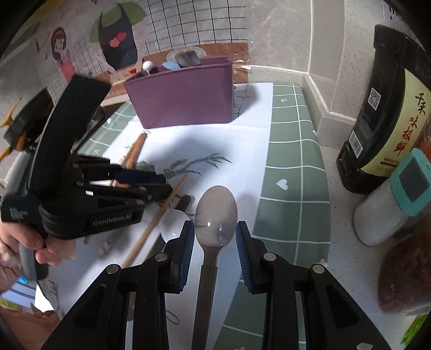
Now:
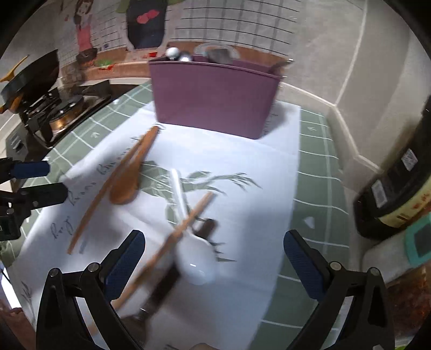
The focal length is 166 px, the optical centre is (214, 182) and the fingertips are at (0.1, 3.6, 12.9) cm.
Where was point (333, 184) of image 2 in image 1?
[305, 145]
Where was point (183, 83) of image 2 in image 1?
[154, 93]
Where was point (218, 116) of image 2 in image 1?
[190, 112]
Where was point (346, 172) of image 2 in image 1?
[321, 132]
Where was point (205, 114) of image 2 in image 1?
[179, 113]
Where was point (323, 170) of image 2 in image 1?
[295, 135]
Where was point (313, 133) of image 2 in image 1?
[286, 103]
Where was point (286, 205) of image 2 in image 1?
[258, 173]
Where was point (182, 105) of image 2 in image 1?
[160, 111]
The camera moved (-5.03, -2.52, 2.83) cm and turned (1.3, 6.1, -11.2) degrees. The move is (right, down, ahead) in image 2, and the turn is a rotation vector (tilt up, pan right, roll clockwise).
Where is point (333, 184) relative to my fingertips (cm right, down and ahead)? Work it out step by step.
Same point in image 1: (305, 145)
Lens distortion: too large to triangulate
Depth by eye ≈ 18.4 cm
Right of the camera ≈ 16.2 cm
Down from the camera ≈ 0.1 cm
From the fingertips = (right, down, depth) - fingertips = (16.2, 0.1, 18.4) - (0.1, 3.6, 12.9) = (16.1, -3.5, 5.5) cm
Is that point where the fingertips would close? no
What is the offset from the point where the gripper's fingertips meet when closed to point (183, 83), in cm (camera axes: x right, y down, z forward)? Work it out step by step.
Same point in image 1: (154, 93)
Lens distortion: too large to triangulate
Depth by eye ≈ 19.2 cm
Right of the camera ≈ -4.2 cm
Down from the camera ≈ -13.4 cm
From the fingertips = (right, down, depth) - fingertips = (-4.2, -13.4, 19.2) - (0.1, 3.6, 12.9) = (-4.3, -17.0, 6.3) cm
Is that point where the fingertips would close? no
